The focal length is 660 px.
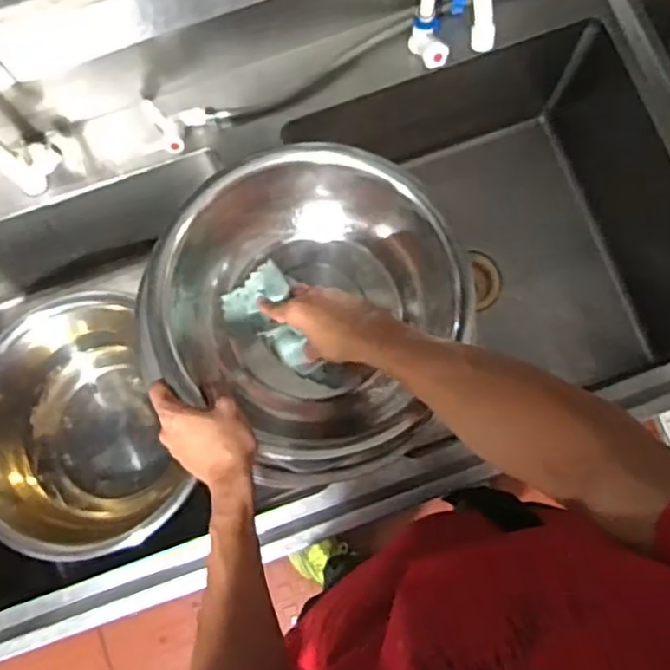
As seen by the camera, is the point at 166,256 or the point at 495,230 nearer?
the point at 166,256

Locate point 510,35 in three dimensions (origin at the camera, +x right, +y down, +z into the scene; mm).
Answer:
(279, -477, 1060)

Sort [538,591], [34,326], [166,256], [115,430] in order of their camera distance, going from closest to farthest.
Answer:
1. [538,591]
2. [166,256]
3. [34,326]
4. [115,430]

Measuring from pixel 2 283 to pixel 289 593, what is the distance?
3.076ft

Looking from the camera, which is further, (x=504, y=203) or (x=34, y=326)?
(x=504, y=203)

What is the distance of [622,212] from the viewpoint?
3.812ft

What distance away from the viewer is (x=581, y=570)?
0.404 m

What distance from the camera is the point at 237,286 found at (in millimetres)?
774

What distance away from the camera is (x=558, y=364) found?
1247 mm

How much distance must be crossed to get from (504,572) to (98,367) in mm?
785

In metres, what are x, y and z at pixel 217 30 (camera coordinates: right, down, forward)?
(-0.170, -0.442, 0.966)

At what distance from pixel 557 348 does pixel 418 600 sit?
0.880 metres

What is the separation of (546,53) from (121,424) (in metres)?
0.915

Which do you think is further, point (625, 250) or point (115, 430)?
point (625, 250)

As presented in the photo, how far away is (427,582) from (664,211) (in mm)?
835

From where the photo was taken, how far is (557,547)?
0.457 metres

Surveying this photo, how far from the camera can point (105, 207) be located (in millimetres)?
1092

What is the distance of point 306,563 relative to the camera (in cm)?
152.9

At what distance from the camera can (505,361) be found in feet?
1.714

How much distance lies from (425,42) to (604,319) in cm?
59.1

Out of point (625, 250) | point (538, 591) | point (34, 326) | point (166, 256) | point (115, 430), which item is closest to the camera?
point (538, 591)

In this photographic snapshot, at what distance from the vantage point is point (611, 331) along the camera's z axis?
1189 millimetres

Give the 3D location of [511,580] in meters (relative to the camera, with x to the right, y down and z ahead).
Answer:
(0.116, 0.161, 0.435)
